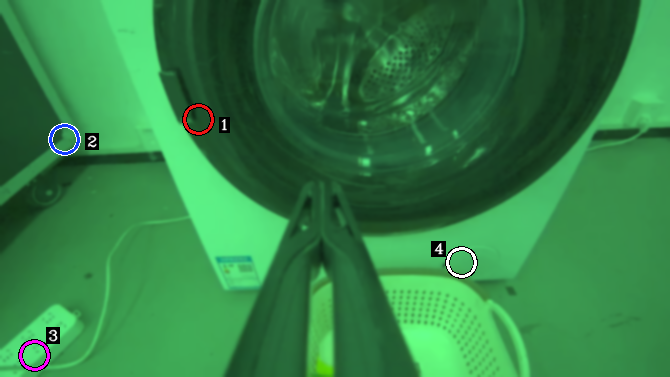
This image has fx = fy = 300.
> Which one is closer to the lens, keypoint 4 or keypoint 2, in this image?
keypoint 4
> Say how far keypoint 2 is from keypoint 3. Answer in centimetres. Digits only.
65.8
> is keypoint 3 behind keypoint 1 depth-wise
yes
